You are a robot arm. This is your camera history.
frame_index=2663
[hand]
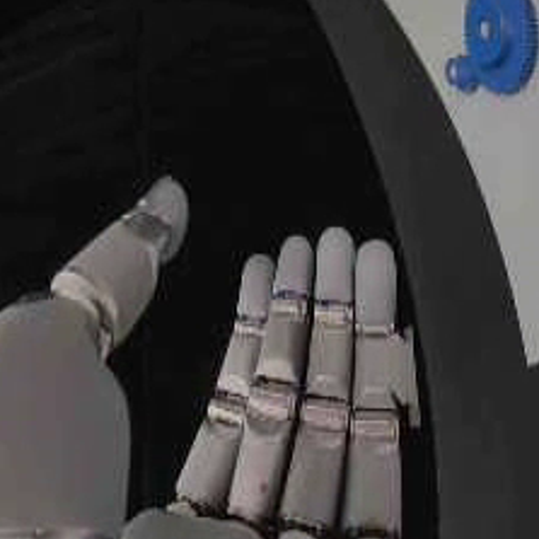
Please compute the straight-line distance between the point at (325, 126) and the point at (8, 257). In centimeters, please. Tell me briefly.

Best guess: 86.3cm.

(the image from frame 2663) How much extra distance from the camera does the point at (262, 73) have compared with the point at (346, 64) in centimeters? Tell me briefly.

The point at (262, 73) sits 43.9cm further back.

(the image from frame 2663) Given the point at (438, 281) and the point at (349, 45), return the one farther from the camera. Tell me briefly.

The point at (349, 45) is deeper.

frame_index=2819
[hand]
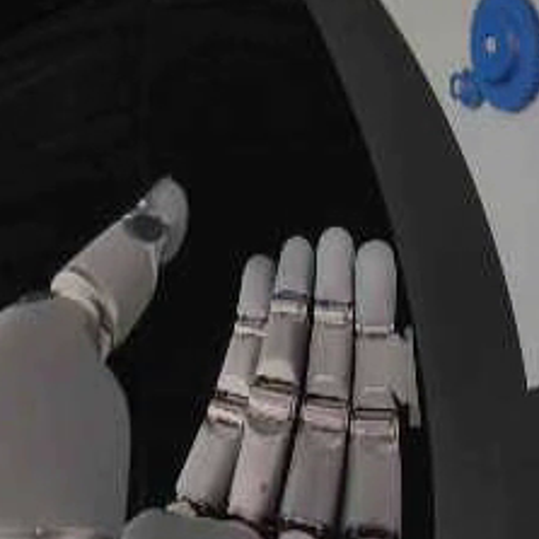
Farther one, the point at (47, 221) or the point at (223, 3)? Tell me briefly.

That's the point at (223, 3).

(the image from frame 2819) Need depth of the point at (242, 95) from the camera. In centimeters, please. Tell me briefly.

The depth is 86.1cm.

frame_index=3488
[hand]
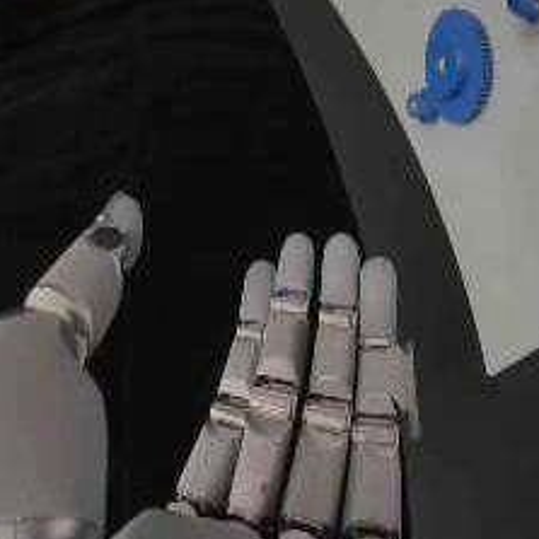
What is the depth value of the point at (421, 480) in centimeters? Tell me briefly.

29.2cm.

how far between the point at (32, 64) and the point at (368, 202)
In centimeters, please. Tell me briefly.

Just about 133.4cm.

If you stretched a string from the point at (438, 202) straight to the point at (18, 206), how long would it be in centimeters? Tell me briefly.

Just about 99.6cm.

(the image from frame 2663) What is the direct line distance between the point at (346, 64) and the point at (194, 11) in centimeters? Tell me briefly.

They're about 76.8cm apart.

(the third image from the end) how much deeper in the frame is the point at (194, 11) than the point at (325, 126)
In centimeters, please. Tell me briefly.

Approximately 17.5cm.

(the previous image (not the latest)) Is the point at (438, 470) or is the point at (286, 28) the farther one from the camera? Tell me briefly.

Looks like the point at (286, 28).

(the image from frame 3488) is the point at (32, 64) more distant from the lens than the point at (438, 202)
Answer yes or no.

yes

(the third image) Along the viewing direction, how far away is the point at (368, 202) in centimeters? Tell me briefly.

The depth is 38.3cm.

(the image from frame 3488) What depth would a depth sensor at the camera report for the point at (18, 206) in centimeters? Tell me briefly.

The depth is 76.8cm.

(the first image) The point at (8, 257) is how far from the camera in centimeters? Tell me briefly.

I'd say 70.1cm.

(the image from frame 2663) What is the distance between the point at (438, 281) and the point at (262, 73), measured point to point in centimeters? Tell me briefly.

Roughly 73.2cm in a straight line.

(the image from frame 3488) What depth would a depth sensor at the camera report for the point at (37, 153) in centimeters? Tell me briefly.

Around 84.1cm.

